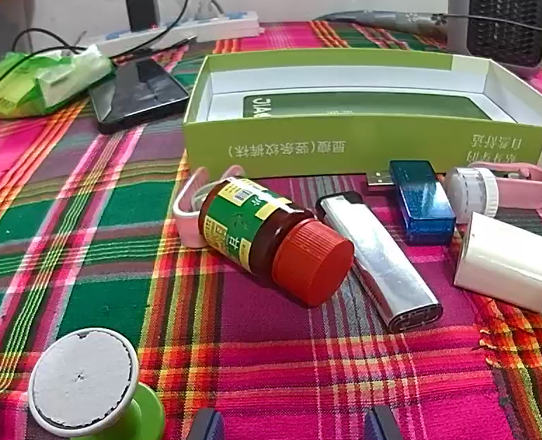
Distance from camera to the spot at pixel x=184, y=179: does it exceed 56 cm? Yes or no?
no
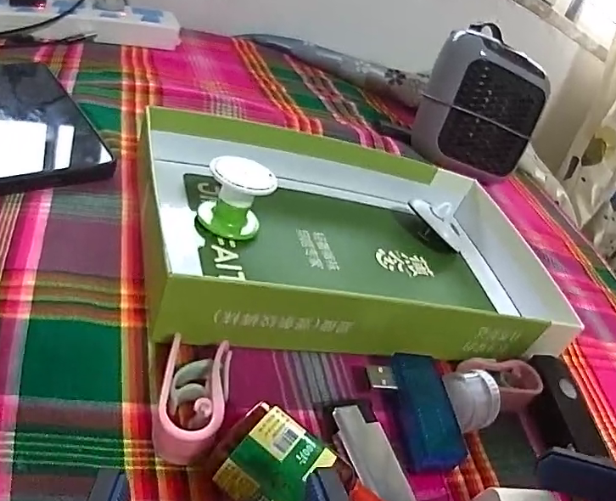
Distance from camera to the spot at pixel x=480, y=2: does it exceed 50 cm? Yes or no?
yes
